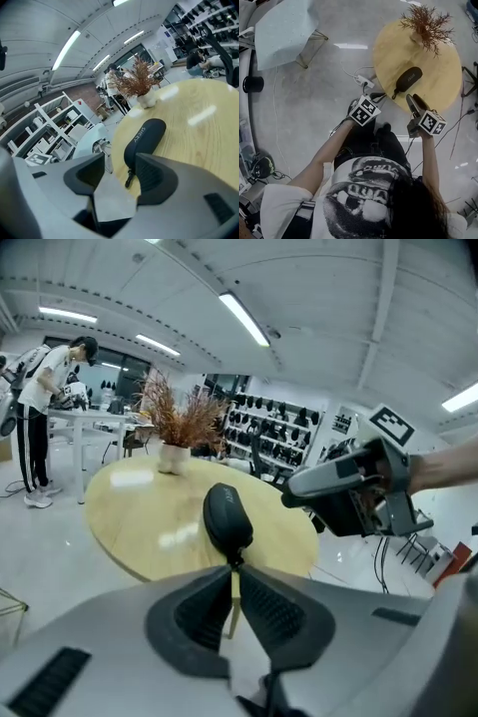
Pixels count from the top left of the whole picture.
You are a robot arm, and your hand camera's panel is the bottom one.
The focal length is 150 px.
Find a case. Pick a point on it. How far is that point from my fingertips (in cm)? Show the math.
Where the fingertips would meet: pixel (247, 561), depth ≈ 11.0 cm
Case: pixel (227, 518), depth ≈ 20.1 cm
Forward = object depth − fingertip depth = 20.1 − 11.0 = 9.1 cm
Right of the fingertips ≈ -2.1 cm
Down from the fingertips ≈ -1.7 cm
Total distance = √(forward² + right² + down²) = √(9.1² + (-2.1)² + (-1.7)²) = 9.5 cm
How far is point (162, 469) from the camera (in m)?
0.385
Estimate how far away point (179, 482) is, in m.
0.368
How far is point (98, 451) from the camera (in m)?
2.021
